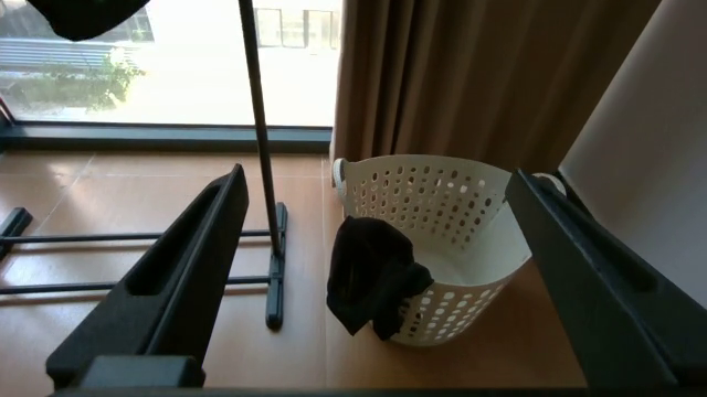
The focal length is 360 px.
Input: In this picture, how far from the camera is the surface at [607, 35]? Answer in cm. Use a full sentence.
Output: The range from the camera to the surface at [607, 35] is 97.1 centimetres.
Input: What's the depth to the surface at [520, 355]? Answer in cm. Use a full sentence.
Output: The picture puts the surface at [520, 355] at a depth of 81.8 centimetres.
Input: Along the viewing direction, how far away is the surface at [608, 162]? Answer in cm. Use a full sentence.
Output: Relative to the camera, the surface at [608, 162] sits at a depth of 104.7 centimetres.
